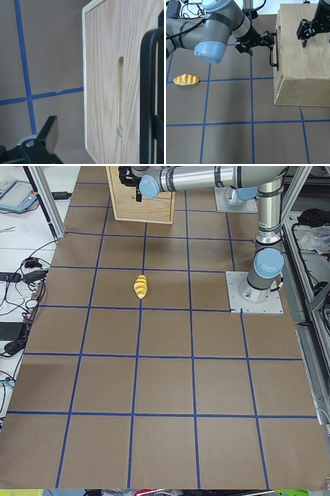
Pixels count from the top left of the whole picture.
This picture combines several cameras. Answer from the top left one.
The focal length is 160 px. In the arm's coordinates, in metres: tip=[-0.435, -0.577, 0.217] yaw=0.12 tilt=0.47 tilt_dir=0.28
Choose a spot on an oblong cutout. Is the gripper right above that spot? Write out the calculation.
Oblong cutout: pixel (120, 95)
Spot straight below the gripper: (57, 87)
Gap right in the image ≈ 0.064 m
Gap up in the image ≈ 0.004 m
Image right, in the arm's axes = (cos(yaw), sin(yaw)) = (cos(0.12), sin(0.12)) = (0.993, 0.120)
Image up, in the arm's axes = (-sin(yaw), cos(yaw)) = (-0.120, 0.993)
Move = gap right × image right + gap up × image up = 0.064 × (0.993, 0.120) + 0.004 × (-0.120, 0.993) = (0.063, 0.012) m
Target = tip + move = (-0.435, -0.577) + (0.063, 0.012) = (-0.372, -0.565) m
Distance to move = √(0.063² + 0.012²) = 0.064 m
Lined up (within 0.02 m)? 0.064 ≥ 0.02, so no
